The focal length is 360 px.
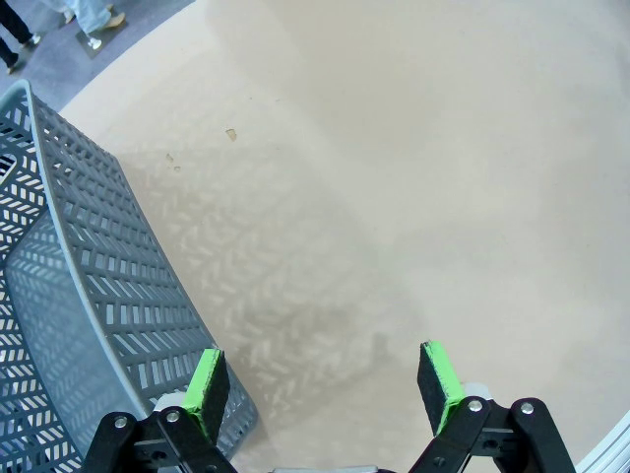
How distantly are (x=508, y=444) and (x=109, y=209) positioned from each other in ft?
0.84

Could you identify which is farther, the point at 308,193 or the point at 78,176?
the point at 308,193

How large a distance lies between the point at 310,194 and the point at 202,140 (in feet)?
0.35

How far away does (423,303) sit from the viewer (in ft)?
0.78

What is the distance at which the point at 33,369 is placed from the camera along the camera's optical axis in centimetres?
26.4

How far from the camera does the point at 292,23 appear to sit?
0.29 metres

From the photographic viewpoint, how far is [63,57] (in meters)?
1.57

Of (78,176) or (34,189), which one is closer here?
(78,176)

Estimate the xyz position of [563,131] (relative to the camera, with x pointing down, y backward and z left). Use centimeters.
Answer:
(-9.0, -24.2, -21.4)

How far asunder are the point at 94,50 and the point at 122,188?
191.4 centimetres

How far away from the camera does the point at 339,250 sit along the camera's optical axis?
0.827 feet

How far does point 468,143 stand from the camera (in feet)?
0.83

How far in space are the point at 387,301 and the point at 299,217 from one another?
0.09 meters

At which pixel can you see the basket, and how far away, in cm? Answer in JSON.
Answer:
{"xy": [84, 297], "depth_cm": 13.7}

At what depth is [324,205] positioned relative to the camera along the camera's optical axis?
0.26 meters

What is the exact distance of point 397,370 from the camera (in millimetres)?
232

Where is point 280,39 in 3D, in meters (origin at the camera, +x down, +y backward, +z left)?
(-0.181, -0.292, 0.031)

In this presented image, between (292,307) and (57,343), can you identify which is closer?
(292,307)
